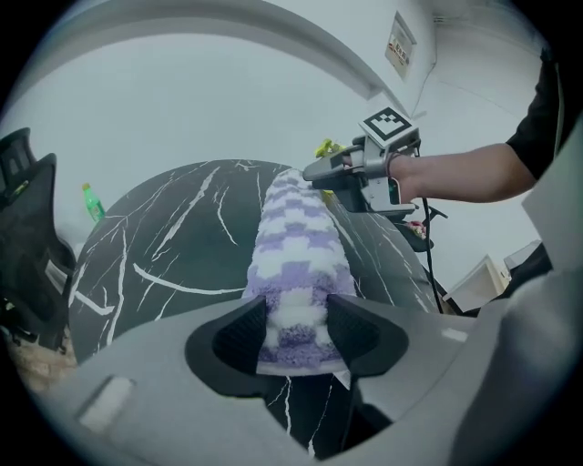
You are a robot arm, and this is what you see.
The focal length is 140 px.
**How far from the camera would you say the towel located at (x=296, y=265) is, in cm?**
10.7 cm.

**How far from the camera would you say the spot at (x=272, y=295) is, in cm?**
9.7 cm.

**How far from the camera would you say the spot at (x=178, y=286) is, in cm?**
13.4 cm.

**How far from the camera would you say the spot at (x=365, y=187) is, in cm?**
19.5 cm.

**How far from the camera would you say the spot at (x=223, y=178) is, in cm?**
36.2 cm.

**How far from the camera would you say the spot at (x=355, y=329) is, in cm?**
6.1 cm.

